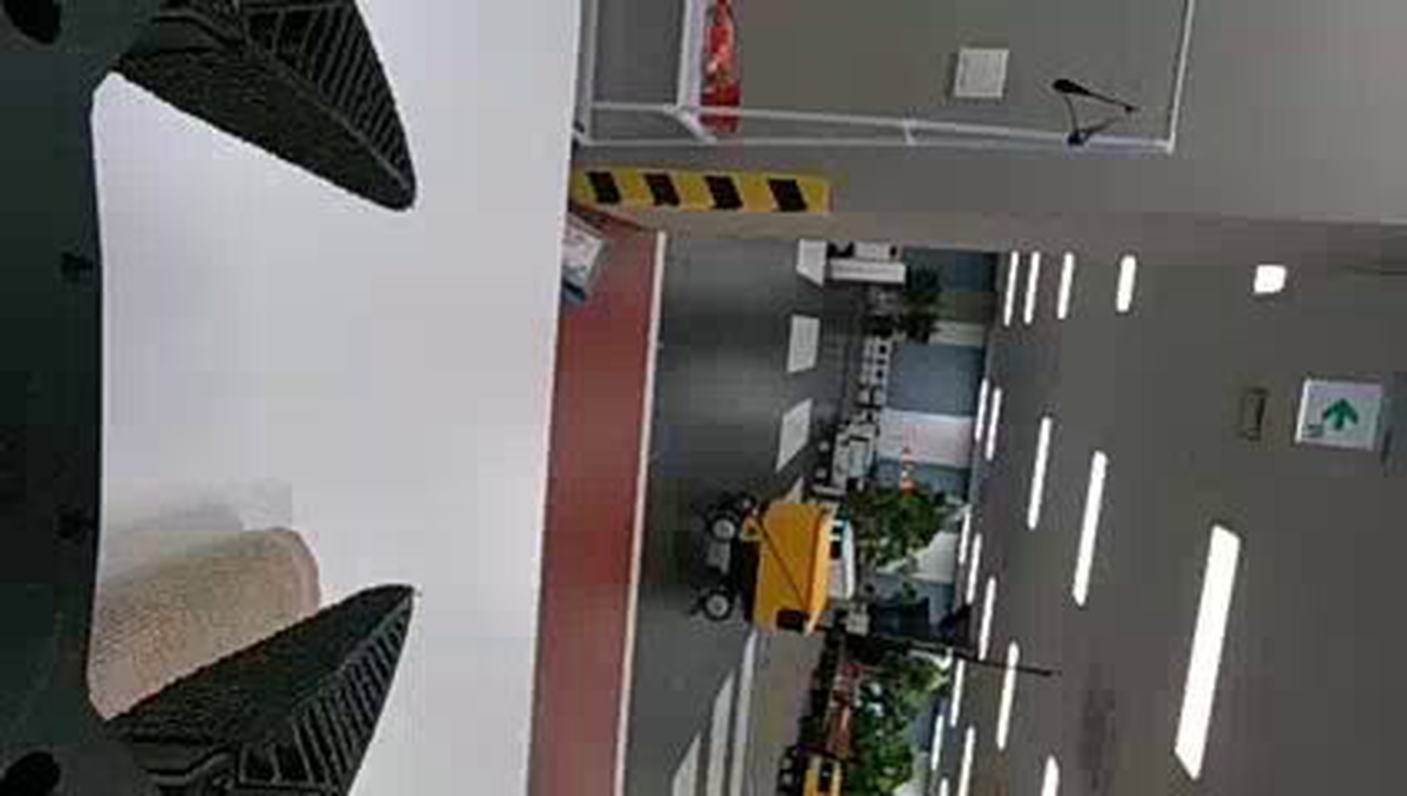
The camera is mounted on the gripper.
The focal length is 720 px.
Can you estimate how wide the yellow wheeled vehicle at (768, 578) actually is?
27.2 in
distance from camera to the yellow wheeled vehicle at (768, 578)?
170.4 in
